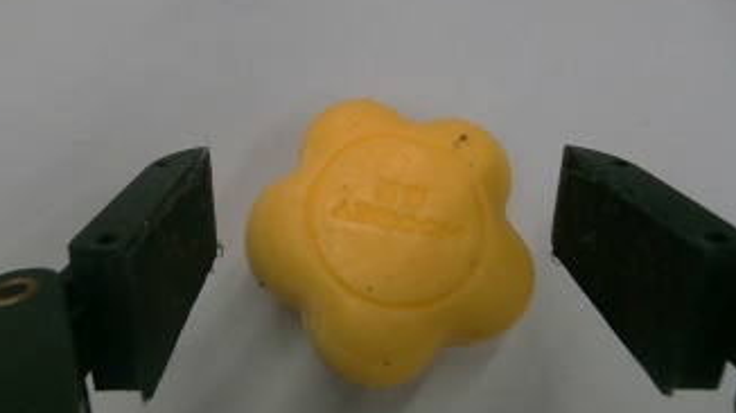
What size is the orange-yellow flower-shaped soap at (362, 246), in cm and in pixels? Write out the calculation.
True span ~ 6.0 cm
Endpoints: (273, 291), (510, 173)
Apparent span = sqrt((510 - 273)**2 + (291 - 173)**2) = 265 px
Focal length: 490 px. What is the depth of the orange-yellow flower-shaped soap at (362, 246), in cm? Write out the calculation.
Distance from the camera = focal length * true span / apparent span = 490 * 6.0 / 265 = 11.1 cm
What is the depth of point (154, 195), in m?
0.079
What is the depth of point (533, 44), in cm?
16.5
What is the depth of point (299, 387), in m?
0.121
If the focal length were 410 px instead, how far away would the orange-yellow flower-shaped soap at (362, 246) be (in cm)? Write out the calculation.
Distance from the camera = focal length * true span / apparent span = 410 * 6.0 / 265 = 9.3 cm
